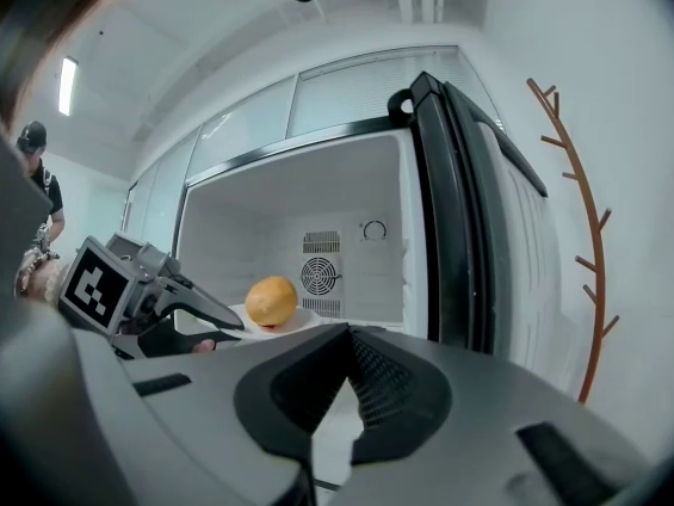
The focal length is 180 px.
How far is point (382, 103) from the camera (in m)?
0.77
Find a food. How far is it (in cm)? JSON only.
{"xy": [272, 298], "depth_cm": 20.5}
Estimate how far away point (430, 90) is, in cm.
11.0
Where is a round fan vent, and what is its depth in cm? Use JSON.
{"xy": [317, 273], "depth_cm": 37.8}
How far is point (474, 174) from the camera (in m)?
0.10
